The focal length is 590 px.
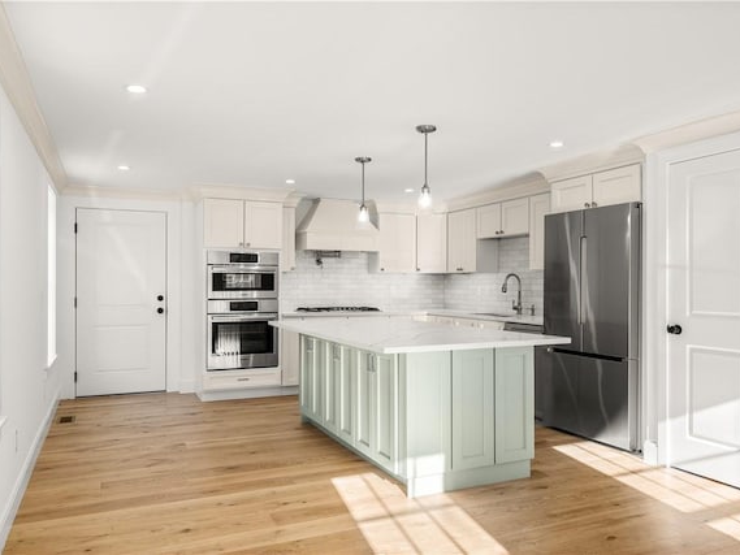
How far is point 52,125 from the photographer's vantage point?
13.0 ft

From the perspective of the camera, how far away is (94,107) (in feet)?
11.6

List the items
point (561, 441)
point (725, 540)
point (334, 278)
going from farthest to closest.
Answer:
point (334, 278), point (561, 441), point (725, 540)

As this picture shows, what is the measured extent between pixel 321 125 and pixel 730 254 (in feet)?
8.95

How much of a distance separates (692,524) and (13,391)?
3724 mm

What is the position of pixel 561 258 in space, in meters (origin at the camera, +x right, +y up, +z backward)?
(1.62, 0.16, -4.95)

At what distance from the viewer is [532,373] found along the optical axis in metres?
3.86

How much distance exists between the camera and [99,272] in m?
6.59

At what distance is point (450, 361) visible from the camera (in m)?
3.60

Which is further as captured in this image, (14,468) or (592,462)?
(592,462)

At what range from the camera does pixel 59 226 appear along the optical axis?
6.41 meters

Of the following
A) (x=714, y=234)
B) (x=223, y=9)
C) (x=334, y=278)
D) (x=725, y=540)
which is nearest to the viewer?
(x=223, y=9)

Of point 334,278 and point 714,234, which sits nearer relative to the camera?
point 714,234

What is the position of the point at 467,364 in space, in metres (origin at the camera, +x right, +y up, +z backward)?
(0.61, -0.54, -3.65)

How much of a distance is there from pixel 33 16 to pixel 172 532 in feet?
8.11

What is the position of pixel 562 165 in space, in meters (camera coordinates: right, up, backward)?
(1.63, 0.95, -4.97)

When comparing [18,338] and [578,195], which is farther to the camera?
[578,195]

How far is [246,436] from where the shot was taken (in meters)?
4.91

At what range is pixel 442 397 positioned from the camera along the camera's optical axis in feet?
11.7

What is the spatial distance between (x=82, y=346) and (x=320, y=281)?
2.81 metres

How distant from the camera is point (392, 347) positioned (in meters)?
3.25

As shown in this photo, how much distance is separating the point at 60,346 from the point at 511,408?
498 cm

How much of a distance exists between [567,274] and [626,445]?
4.57ft
